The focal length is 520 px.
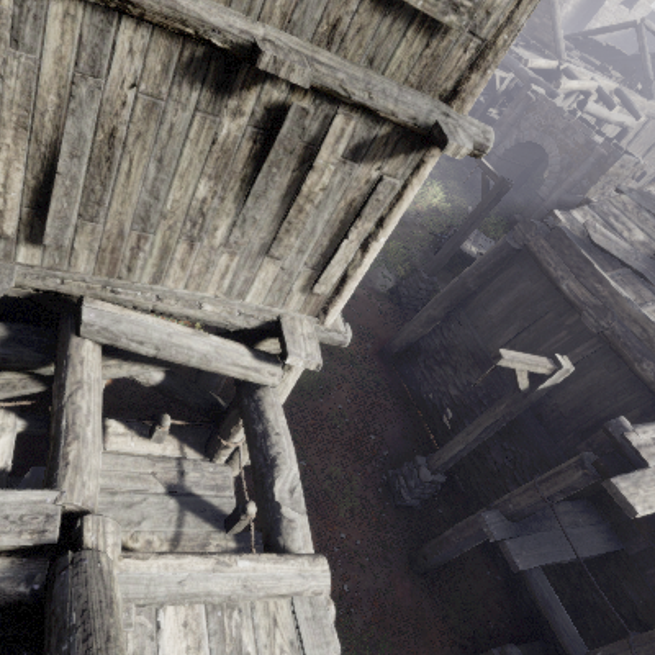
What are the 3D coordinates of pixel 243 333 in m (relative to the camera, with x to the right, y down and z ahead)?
(-1.10, 0.06, 6.53)

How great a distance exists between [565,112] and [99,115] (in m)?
24.1

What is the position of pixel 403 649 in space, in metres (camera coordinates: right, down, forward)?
(1.23, 5.59, 9.83)

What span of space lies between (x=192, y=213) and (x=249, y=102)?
1.21 metres

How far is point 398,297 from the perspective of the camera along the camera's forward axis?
56.2 feet

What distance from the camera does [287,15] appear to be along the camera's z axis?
12.7ft

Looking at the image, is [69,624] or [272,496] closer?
[69,624]

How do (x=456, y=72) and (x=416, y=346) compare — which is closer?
(x=456, y=72)

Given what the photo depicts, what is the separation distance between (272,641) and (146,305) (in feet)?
10.9

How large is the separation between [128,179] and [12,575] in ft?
10.4

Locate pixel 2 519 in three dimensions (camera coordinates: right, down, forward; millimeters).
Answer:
(-2221, 1308, 3378)

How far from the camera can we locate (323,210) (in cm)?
533

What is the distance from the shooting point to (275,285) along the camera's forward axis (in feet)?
19.5

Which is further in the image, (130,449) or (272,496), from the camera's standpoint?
(130,449)

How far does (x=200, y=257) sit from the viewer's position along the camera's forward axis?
5.31 meters

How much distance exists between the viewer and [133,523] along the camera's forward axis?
273 inches

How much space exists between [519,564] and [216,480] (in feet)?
16.1

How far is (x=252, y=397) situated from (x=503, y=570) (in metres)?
8.41

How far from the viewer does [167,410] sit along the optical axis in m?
10.4

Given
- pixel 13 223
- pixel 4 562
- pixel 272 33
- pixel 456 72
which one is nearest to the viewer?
pixel 4 562

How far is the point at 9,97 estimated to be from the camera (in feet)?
11.8

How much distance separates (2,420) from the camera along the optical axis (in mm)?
6598

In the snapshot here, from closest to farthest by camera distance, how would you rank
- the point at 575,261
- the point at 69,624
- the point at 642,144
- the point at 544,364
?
the point at 69,624
the point at 544,364
the point at 575,261
the point at 642,144
